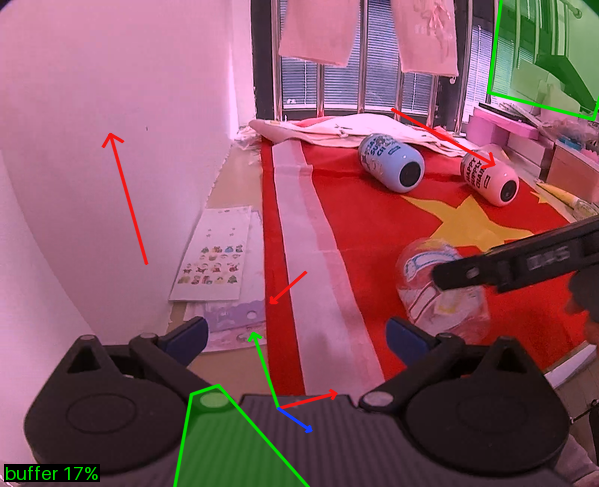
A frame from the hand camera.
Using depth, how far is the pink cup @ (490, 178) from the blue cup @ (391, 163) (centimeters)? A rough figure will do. Roughly 19 cm
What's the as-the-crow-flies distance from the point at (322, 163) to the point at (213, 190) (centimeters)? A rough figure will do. Roughly 22 cm
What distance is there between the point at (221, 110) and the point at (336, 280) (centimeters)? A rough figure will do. Roughly 50 cm
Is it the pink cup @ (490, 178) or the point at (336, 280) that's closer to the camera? The point at (336, 280)
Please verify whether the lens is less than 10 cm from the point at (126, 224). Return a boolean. False
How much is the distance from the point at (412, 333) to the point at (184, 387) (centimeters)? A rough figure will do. Roughly 9 cm
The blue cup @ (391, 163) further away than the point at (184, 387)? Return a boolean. True
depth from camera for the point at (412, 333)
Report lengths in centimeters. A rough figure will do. Roughly 11 cm
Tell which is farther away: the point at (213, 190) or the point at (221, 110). The point at (221, 110)
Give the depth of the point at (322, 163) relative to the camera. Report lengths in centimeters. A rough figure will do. Roughly 54 cm
